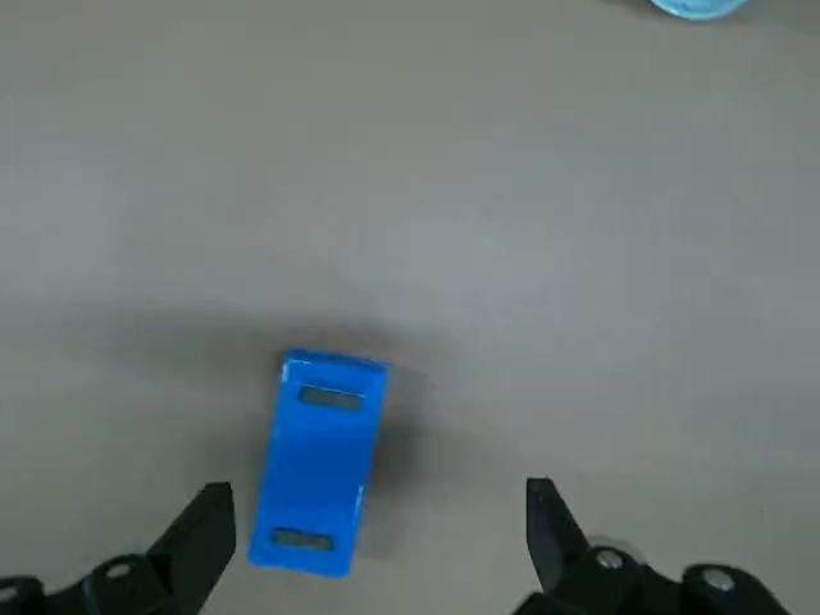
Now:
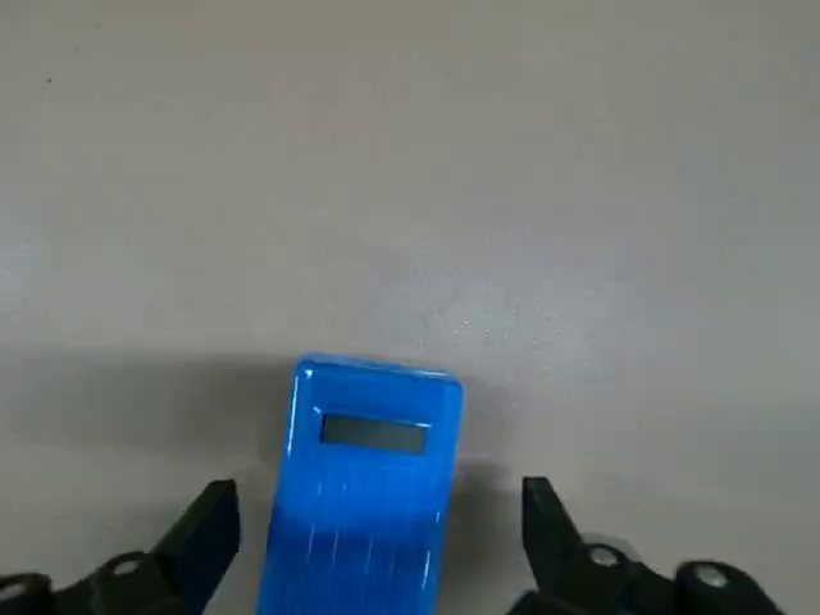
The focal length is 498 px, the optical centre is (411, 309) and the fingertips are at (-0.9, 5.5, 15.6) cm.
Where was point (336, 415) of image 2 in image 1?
[309, 387]
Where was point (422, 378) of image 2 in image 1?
[361, 367]
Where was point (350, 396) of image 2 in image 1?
[317, 377]
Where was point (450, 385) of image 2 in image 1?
[378, 371]
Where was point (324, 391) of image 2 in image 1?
[301, 374]
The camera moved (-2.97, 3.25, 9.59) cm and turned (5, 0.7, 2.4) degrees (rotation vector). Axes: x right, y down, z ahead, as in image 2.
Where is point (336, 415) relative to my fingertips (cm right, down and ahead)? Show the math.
Same point in image 1: (309, 387)
Lens distortion: small
Without the rotation = (309, 387) rotated by (-5, -0.7, -2.4) degrees = (305, 437)
Shift in x = 305 - 336 = -31 px
Pixels from centre = 305 - 411 = -106 px
Depth = (focal length · move right - pixels from centre · move ahead) / shift = (498 · (-2.97) - (-106) · 9.59) / (-31) = (-1479.06 - (-1016.54)) / (-31) = -462.52 / (-31) = 14.9 cm
Right of the camera = (x - centre x) · depth / focal length = (336 - 411) · 14.9 / 498 = -2.2 cm
Down from the camera = (y - centre y) · depth / focal length = (415 - 309) · 14.9 / 498 = 3.2 cm
From the fingertips = (right, down, depth) - fingertips = (-2.2, 3.2, 14.9) - (-0.9, 5.5, 15.6) = (-1.3, -2.3, -0.7) cm
Between the fingers? no
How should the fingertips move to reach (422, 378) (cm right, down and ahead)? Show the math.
Same point in image 1: (361, 367)
Lens distortion: small
Without the rotation = (361, 367) rotated by (-5, -0.7, -2.4) degrees = (358, 414)
Shift in x = 358 - 422 = -64 px
Pixels from centre = 358 - 411 = -53 px
Depth = (focal length · move right - pixels from centre · move ahead) / shift = (498 · (-2.97) - (-53) · 9.59) / (-64) = (-1479.06 - (-508.27)) / (-64) = -970.79 / (-64) = 15.2 cm
Right of the camera = (x - centre x) · depth / focal length = (422 - 411) · 15.2 / 498 = 0.3 cm
Down from the camera = (y - centre y) · depth / focal length = (378 - 309) · 15.2 / 498 = 2.1 cm
From the fingertips = (right, down, depth) - fingertips = (0.3, 2.1, 15.2) - (-0.9, 5.5, 15.6) = (1.2, -3.4, -0.4) cm
Between the fingers? no
